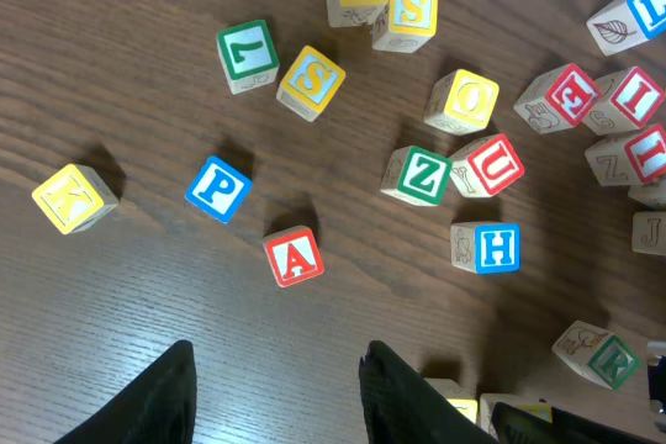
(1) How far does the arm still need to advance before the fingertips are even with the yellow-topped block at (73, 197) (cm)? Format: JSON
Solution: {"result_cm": 14.0}
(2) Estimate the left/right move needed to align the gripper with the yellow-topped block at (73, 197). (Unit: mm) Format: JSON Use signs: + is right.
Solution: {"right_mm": -115}
